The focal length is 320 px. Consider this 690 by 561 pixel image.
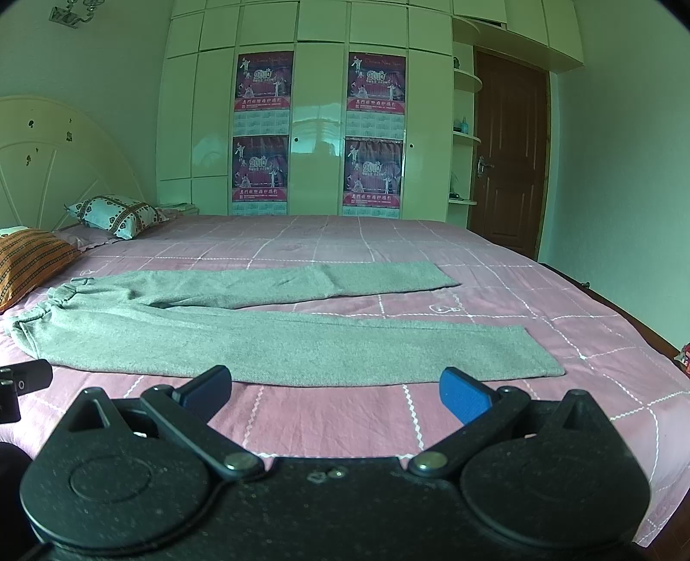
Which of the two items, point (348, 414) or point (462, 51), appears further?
point (462, 51)

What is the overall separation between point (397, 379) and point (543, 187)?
10.363ft

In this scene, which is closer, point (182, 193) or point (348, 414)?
point (348, 414)

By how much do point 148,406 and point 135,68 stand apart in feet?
7.643

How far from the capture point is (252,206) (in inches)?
83.07

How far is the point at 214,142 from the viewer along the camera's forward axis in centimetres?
192.7

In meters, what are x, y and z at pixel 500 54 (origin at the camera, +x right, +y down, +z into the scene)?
(1.464, -2.202, 2.043)

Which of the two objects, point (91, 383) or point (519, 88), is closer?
point (91, 383)

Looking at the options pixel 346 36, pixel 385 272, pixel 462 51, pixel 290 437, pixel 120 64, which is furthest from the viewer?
pixel 462 51

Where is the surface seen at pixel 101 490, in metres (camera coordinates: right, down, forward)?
(-0.044, 0.036, 0.039)

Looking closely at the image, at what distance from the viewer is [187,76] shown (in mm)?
1715

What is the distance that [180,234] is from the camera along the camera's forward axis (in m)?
1.098

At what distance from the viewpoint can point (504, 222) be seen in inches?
105.96

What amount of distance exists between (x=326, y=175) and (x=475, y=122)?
147.7 cm

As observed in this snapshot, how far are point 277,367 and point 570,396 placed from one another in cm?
32.3

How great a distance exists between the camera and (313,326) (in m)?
0.466

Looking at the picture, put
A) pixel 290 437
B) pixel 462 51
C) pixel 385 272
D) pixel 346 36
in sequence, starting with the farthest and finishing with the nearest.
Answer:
pixel 462 51 > pixel 346 36 > pixel 385 272 > pixel 290 437

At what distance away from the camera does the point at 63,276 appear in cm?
65.8

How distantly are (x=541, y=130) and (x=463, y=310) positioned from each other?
296.0 centimetres

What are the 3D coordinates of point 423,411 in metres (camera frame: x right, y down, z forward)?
(0.081, 0.110, 0.289)

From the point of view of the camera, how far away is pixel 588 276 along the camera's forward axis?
2.178 m

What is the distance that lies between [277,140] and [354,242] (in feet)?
4.408

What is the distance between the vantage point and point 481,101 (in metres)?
2.262
